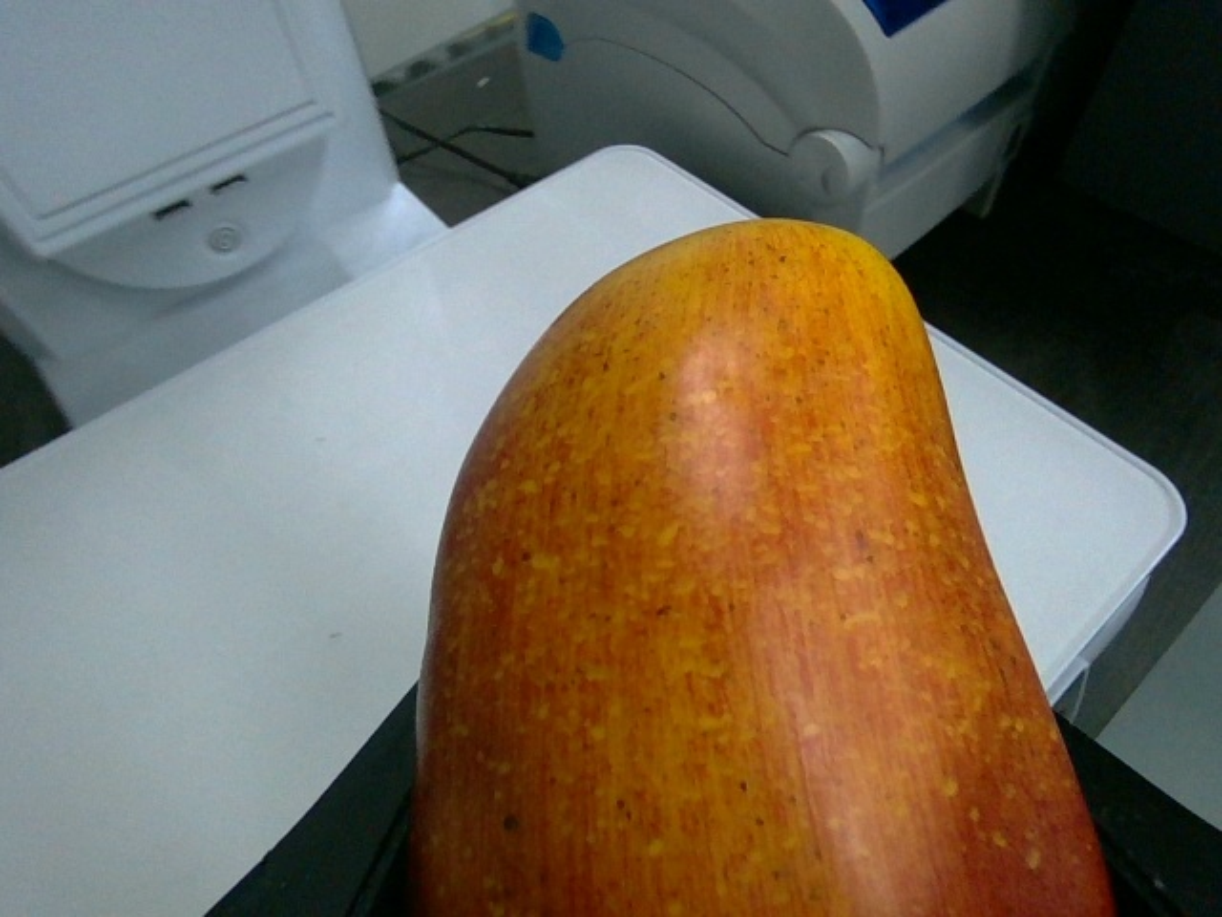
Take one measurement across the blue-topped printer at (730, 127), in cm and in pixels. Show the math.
Physical span ≈ 26.5 cm
Endpoints: (535, 127), (1026, 127)
Apparent span = 1026 - 535 = 491 px
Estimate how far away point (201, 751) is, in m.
0.20
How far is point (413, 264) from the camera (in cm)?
30.5
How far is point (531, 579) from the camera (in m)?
0.06
